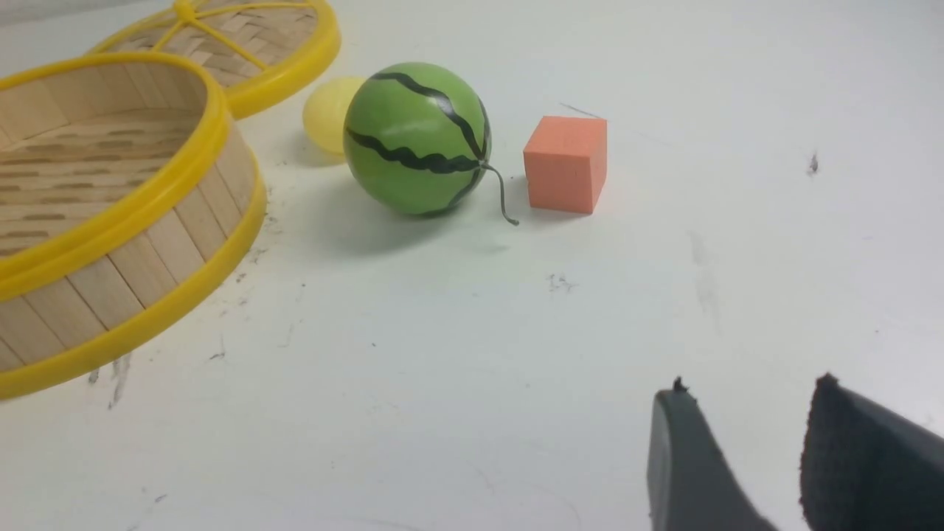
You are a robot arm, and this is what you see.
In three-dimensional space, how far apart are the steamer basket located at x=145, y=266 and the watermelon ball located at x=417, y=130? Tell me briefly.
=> approx 0.141 metres
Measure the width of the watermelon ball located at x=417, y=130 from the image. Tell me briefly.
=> Around 0.074 metres across.
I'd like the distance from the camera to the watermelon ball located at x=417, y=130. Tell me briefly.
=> About 0.318 metres.
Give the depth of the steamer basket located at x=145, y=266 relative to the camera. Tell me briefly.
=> It's 0.311 metres away.
